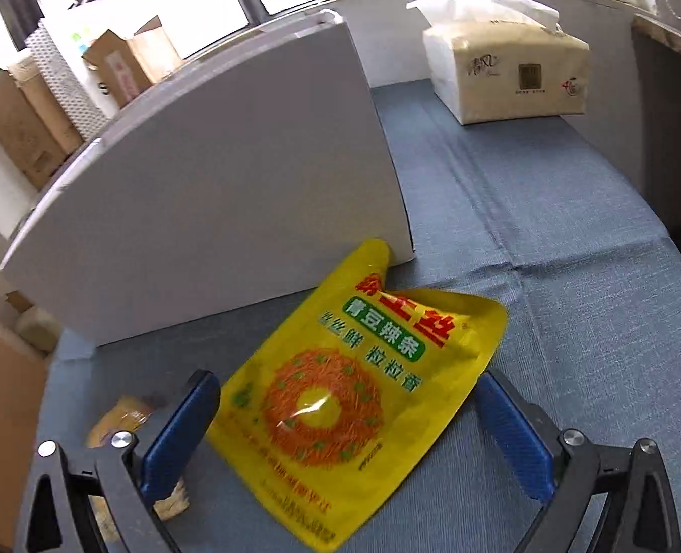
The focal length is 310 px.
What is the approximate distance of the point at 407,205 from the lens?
0.605ft

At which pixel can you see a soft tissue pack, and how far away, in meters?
[511,72], 0.176 meters

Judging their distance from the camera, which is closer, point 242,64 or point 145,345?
point 242,64

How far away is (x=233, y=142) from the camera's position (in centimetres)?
9.9

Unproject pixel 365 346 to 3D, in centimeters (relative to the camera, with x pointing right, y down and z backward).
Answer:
(1.0, 2.7, -11.7)

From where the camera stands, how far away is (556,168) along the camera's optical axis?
16.6cm

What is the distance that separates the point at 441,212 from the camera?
0.17m

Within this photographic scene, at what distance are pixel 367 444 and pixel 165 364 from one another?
0.14 m

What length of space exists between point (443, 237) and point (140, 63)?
790 millimetres

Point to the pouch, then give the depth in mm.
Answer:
[355,388], 112 mm

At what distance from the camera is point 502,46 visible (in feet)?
0.53

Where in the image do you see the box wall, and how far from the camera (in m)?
(229,187), 0.114 m

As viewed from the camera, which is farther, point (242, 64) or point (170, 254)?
point (170, 254)

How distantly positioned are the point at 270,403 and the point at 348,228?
83 millimetres

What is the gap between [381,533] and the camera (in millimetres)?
87

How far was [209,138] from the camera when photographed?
0.10 m

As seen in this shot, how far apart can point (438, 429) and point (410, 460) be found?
0.02 metres

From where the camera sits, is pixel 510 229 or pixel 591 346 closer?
pixel 591 346

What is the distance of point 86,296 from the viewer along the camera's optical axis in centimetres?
15.6

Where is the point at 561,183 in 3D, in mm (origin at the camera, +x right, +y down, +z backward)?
(143, -62, -157)
